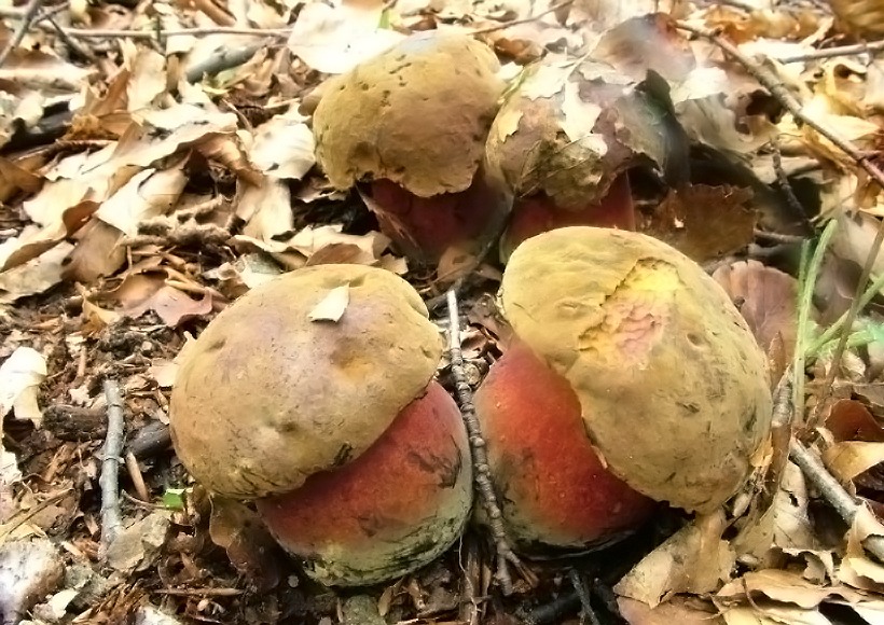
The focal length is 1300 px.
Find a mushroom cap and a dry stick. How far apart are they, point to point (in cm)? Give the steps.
Mushroom cap: at (646, 359), depth ~ 33.8 cm
Dry stick: at (480, 453), depth ~ 38.7 cm
Difference across the image ~ 5.1 cm
Depth difference = 38.7 - 33.8 = 4.9 cm
Total distance = sqrt(difference across the image**2 + depth difference**2) = sqrt(5.1**2 + 4.9**2) = 7.1 cm
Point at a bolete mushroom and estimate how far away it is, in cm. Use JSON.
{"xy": [330, 422], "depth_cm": 33.7}
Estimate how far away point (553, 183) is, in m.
0.445
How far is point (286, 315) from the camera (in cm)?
35.2
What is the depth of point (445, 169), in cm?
46.0
